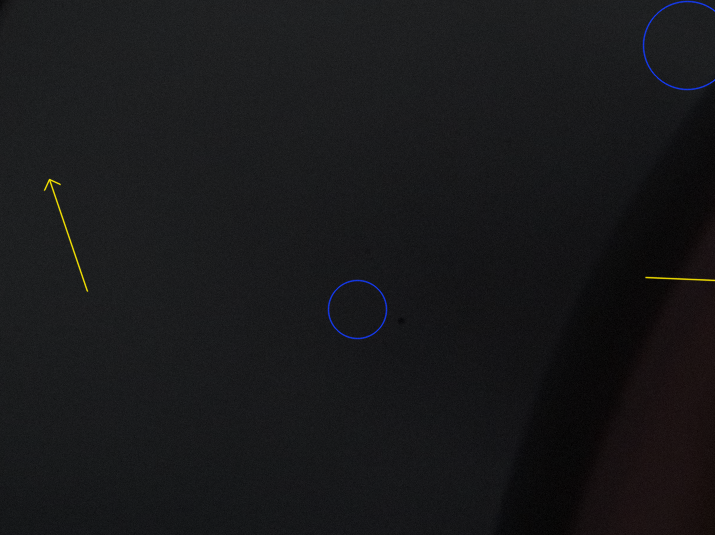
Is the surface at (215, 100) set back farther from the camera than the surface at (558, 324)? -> no
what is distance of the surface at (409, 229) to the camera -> From where the picture was taken, the surface at (409, 229) is about 26.3 centimetres away.
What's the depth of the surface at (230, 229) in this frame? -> The scene depth at the surface at (230, 229) is 24.5 centimetres.
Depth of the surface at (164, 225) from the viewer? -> The distance between the camera and the surface at (164, 225) comes out to 24.0 centimetres.
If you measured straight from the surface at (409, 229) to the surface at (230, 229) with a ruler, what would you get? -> distance from the surface at (409, 229) to the surface at (230, 229) is roughly 4.1 centimetres
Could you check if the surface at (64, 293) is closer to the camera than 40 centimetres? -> yes
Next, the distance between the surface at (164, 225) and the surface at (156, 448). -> The direct distance between the surface at (164, 225) and the surface at (156, 448) works out to 4.7 centimetres.
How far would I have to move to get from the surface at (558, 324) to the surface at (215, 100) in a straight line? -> The distance of the surface at (558, 324) from the surface at (215, 100) is about 10.2 centimetres.
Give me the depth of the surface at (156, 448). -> Seen from the camera, the surface at (156, 448) lies at a depth of 24.9 centimetres.
